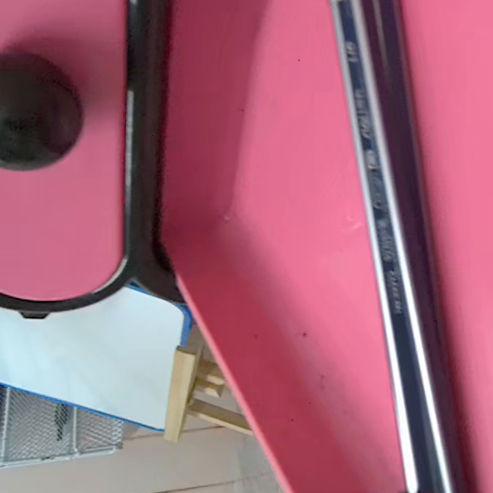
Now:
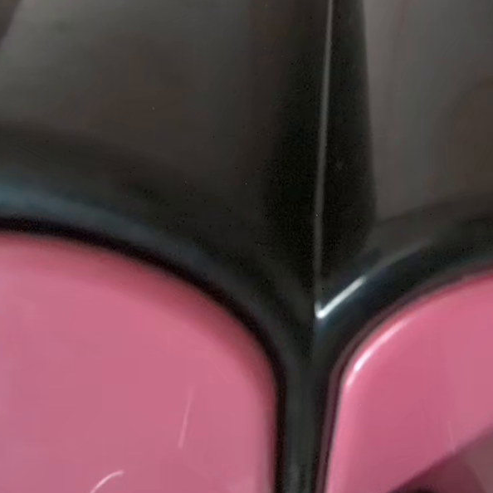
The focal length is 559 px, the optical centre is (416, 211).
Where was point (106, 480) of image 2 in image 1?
out of view
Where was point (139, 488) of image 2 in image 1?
out of view
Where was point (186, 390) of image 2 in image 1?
out of view
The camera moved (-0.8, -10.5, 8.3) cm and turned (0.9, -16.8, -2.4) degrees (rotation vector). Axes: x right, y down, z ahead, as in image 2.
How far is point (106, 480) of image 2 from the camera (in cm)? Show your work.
Same point in image 1: out of view, so can't triangulate
Depth ≈ 7.9 cm
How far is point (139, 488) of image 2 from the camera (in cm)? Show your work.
Same point in image 1: out of view, so can't triangulate
Depth ≈ 8.1 cm
